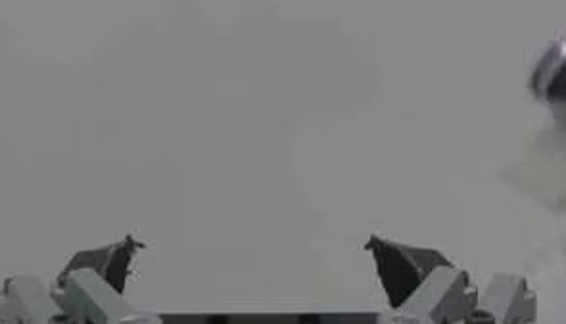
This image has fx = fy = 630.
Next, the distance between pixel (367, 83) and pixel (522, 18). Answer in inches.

Around 6.4 in.

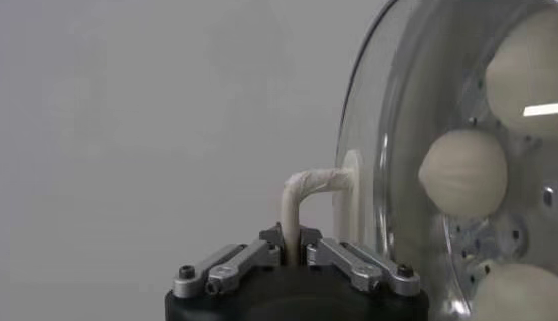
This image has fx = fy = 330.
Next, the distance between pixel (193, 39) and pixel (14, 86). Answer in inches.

Around 10.9 in.

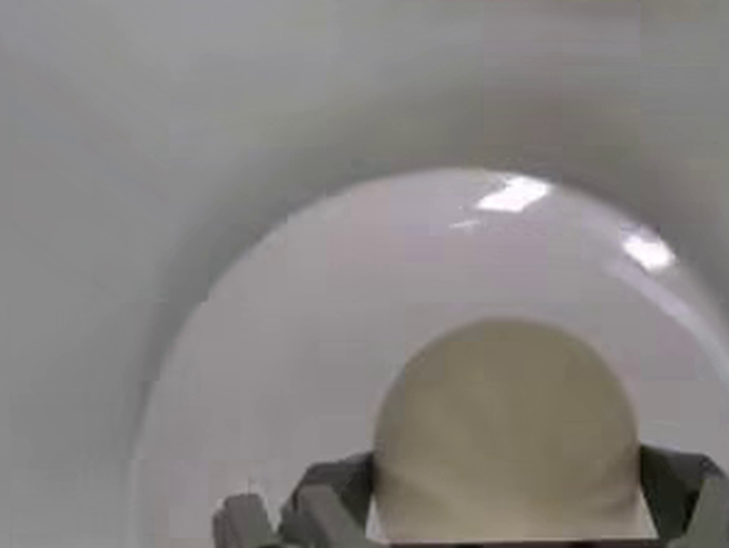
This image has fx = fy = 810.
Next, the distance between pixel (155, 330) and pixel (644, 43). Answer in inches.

Around 11.7 in.

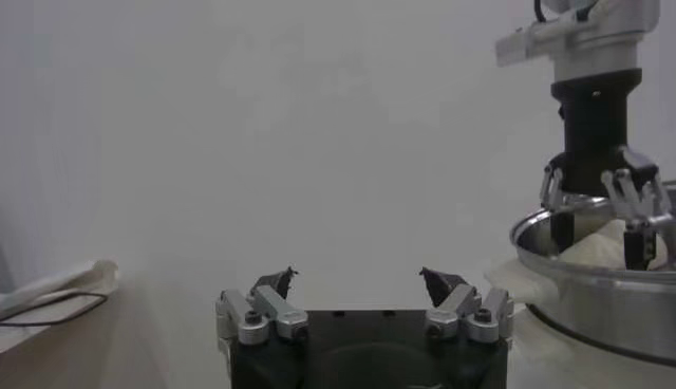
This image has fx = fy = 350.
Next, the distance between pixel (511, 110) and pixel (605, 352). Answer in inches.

Around 17.8 in.

